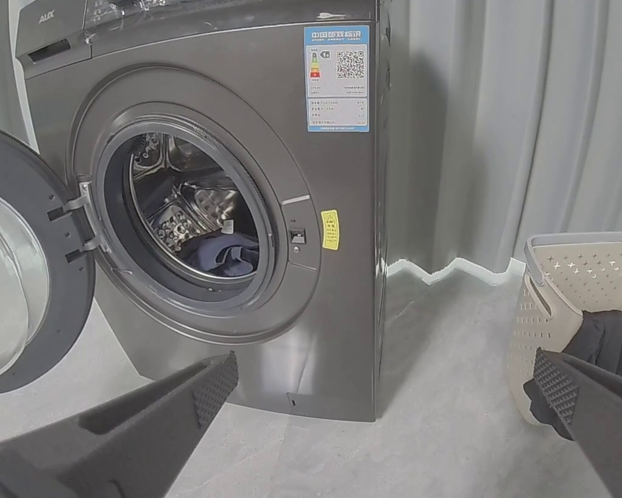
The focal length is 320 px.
Is it the case that the cream laundry basket seen at [603, 267] lies farther from the camera than the grey washing machine seen at [221, 122]?
A. No B. Yes
Answer:
B
How much distance separates the camera from the point at [173, 172]?
A. 0.49 m B. 0.79 m
Answer:
B
Find the depth of the point at [421, 274].
A. 0.31 m B. 0.17 m C. 0.57 m D. 1.05 m
Answer:
D
Work out how far the point at [259, 72] is from the camera's viewpoint.
A. 0.58 m B. 0.31 m C. 0.17 m
Answer:
B
